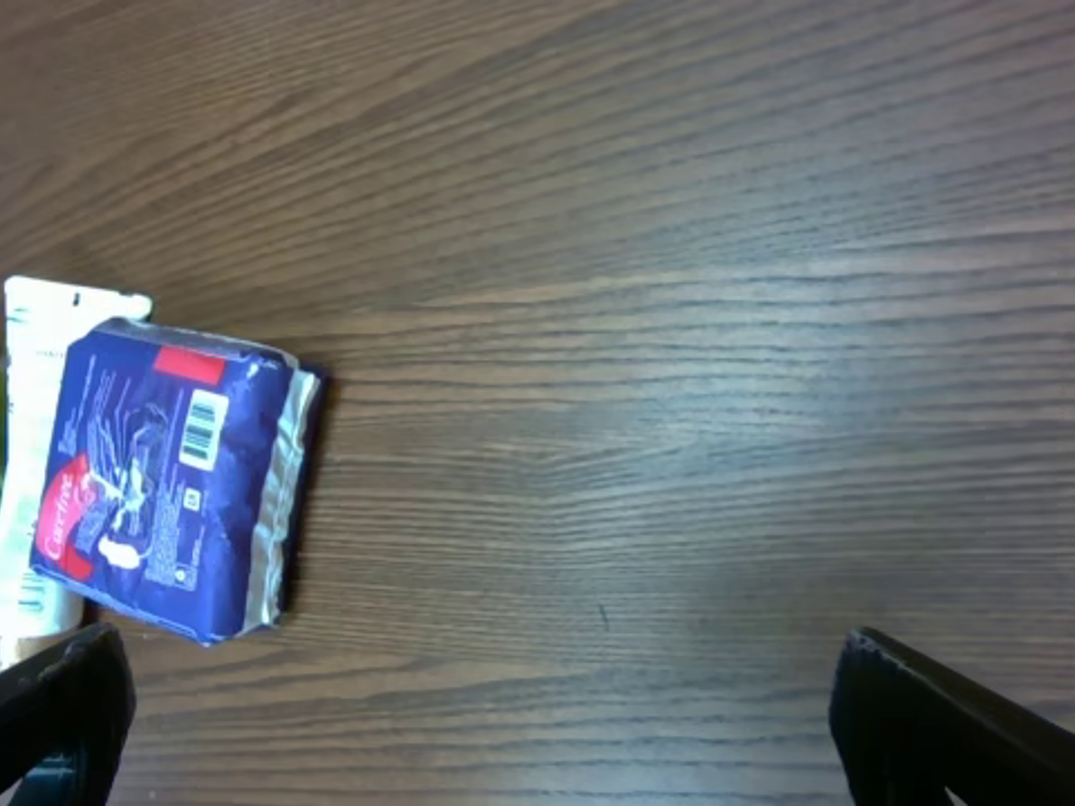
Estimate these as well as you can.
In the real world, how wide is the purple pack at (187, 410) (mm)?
124 mm.

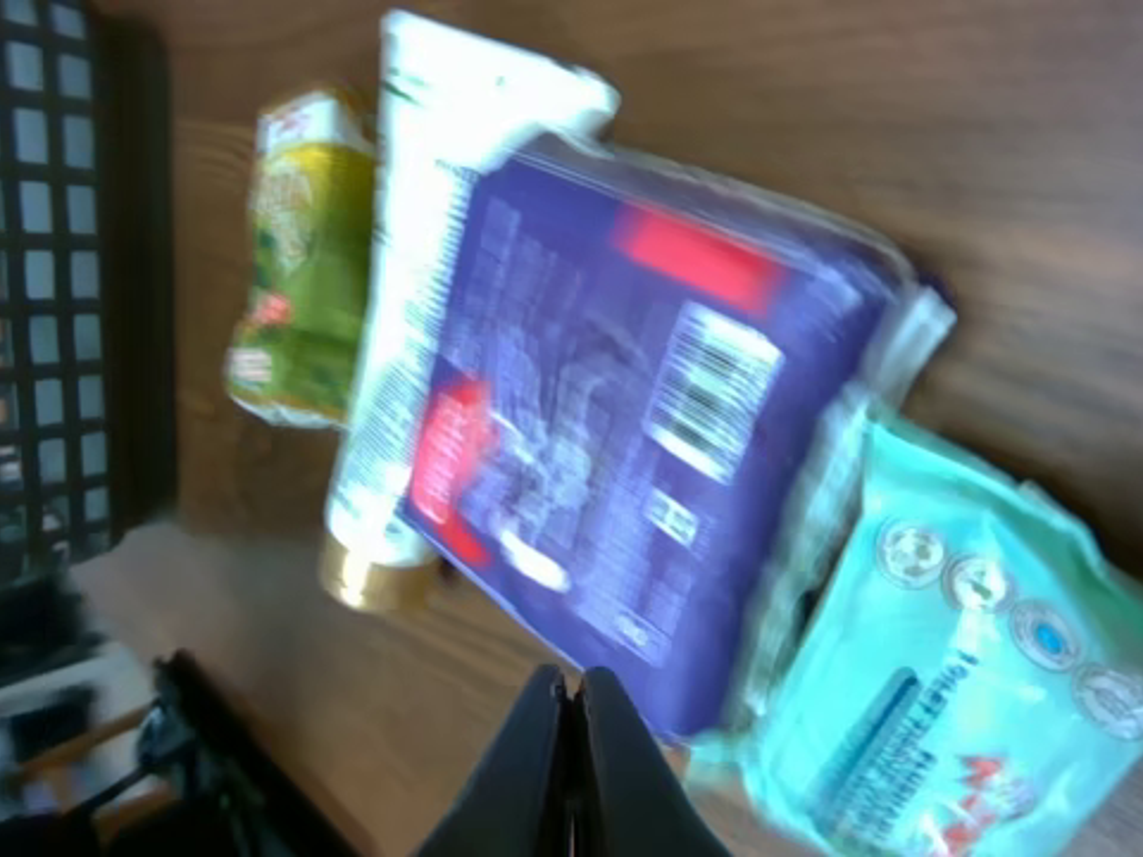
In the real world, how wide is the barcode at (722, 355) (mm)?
23 mm.

